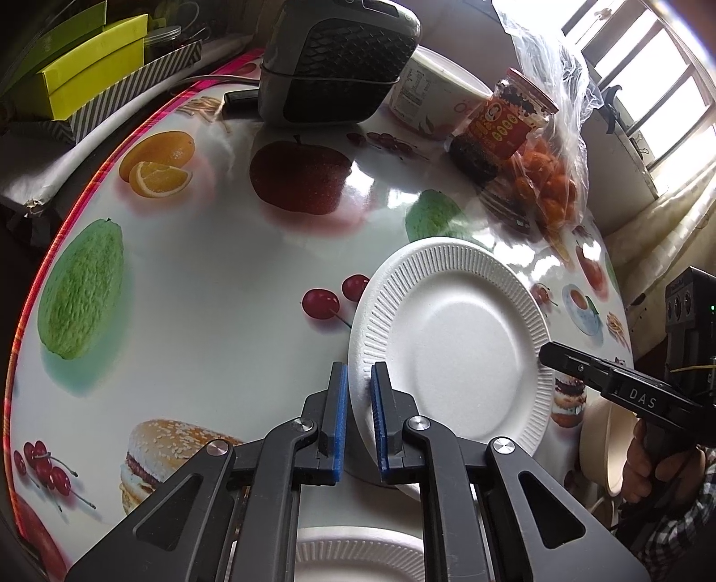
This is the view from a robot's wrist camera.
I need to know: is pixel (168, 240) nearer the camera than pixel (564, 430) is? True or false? true
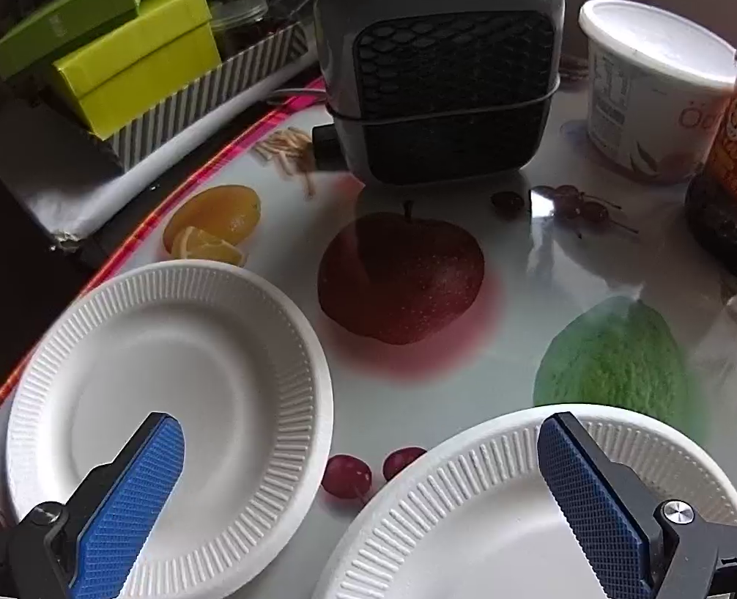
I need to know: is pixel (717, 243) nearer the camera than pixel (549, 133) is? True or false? true
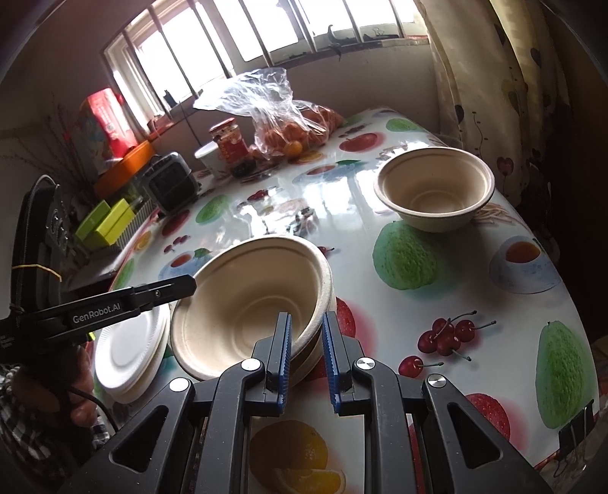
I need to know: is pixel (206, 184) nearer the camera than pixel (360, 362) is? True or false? false
